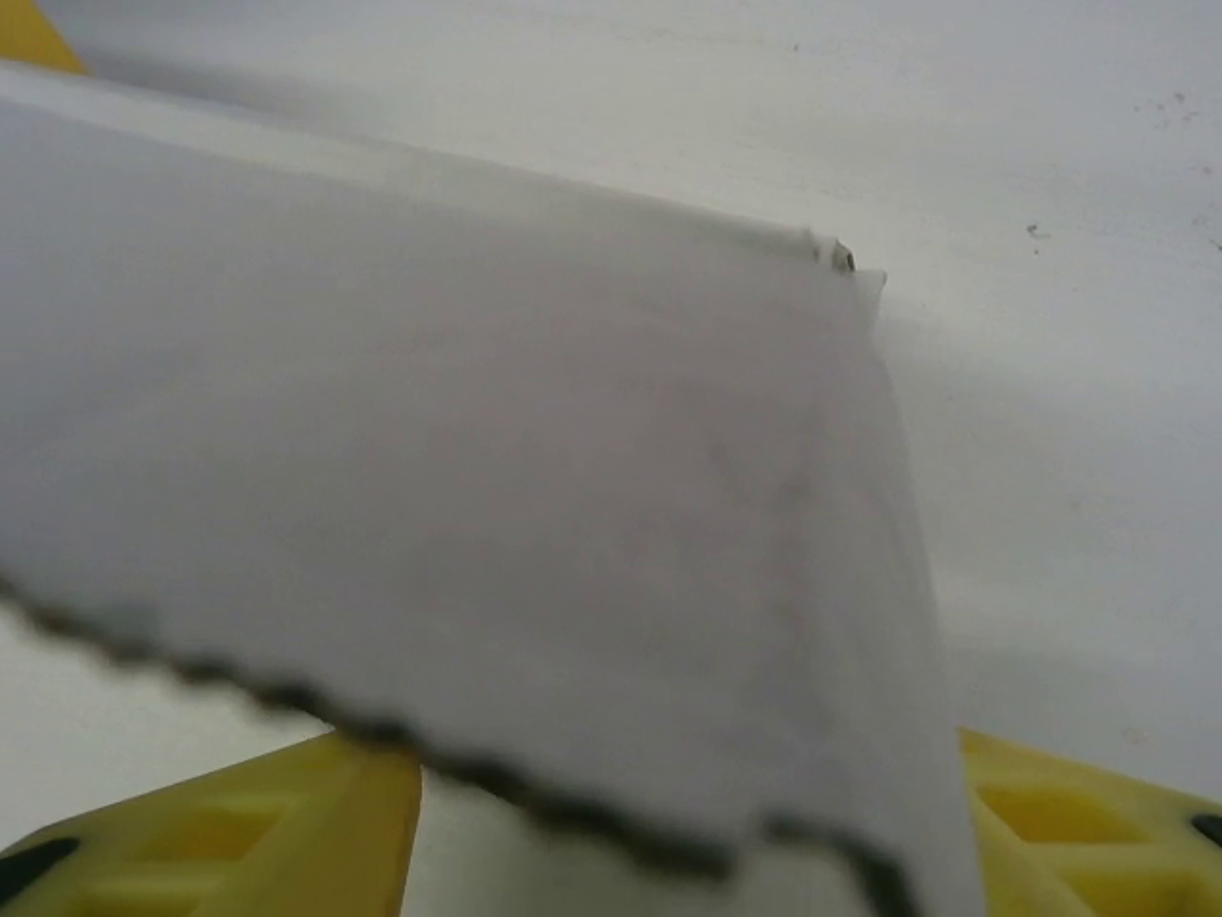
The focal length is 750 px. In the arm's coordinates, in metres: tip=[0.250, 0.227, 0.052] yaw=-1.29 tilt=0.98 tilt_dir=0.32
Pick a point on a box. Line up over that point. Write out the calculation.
Box: at (478, 480)
Going straight down, the gripper lands at: (622, 742)
Error right in the picture ≈ -0.025 m
Error up in the picture ≈ 0.044 m
Picture right, in the arm's axes = (cos(yaw), sin(yaw)) = (cos(-1.29), sin(-1.29)) = (0.277, -0.961)
Picture up, in the arm's axes = (-sin(yaw), cos(yaw)) = (0.961, 0.277)
Move = error right * picture right + error up * picture up = -0.025 * (0.277, -0.961) + 0.044 * (0.961, 0.277) = (0.035, 0.036) m
New position = tip + move = (0.250, 0.227) + (0.035, 0.036) = (0.285, 0.263) m
Length of the move = sqrt(0.035^2 + 0.036^2) = 0.050 m
Already lined up (within 0.02 m)? 0.050 >= 0.02, so no
